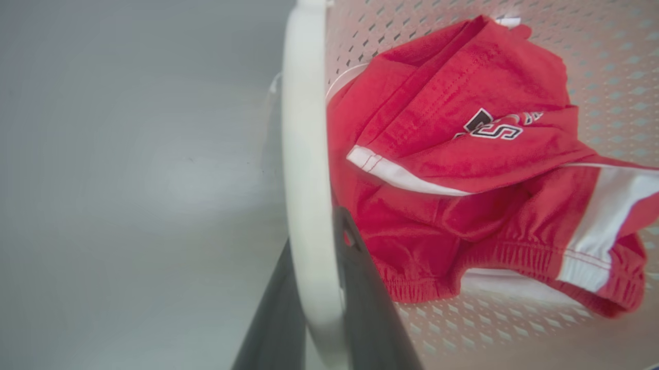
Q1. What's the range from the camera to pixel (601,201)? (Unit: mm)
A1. Approximately 131 mm.

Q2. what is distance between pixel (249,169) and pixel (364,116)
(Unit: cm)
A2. Just about 11.1 cm.

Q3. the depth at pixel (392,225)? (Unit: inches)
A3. Maybe 7.0 in.

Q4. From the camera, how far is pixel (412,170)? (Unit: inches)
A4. Estimated at 6.3 in.

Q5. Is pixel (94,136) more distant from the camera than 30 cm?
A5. No

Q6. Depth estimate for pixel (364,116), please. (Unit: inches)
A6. Roughly 6.9 in.

